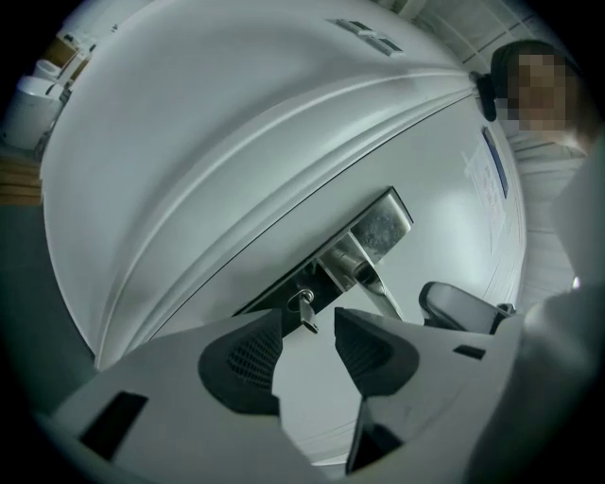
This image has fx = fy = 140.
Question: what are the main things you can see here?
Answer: a door, its handle, a key, gripper jaws and a person

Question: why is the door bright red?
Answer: it isn't red, it's white or pale grey

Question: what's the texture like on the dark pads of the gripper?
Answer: ridged, with a grid-like pattern

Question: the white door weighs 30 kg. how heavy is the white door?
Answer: the white door weighs 30 kg.

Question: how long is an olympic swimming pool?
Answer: 50 metres

Question: Is the lock @ (284,301) nearer to the camera than the handle @ (364,273), or the other way round?
Answer: the handle

